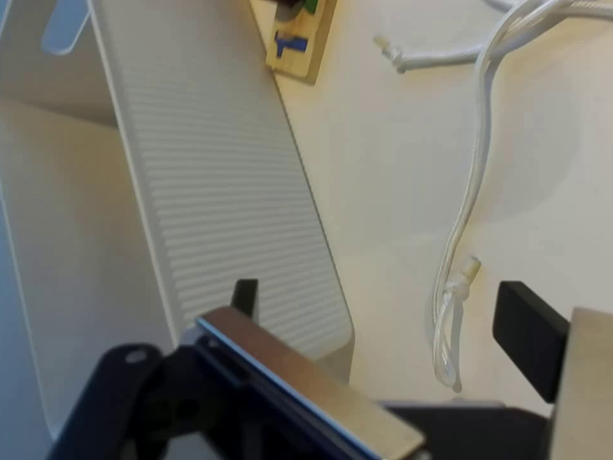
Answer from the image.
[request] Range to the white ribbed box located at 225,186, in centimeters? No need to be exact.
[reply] 34 cm
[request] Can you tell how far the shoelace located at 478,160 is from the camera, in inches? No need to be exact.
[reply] 12 in
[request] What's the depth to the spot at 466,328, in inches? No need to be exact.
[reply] 12 in
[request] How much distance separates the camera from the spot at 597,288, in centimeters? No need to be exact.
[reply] 26 cm
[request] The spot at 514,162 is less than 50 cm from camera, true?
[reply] yep
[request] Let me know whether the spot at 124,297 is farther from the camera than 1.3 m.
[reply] nope
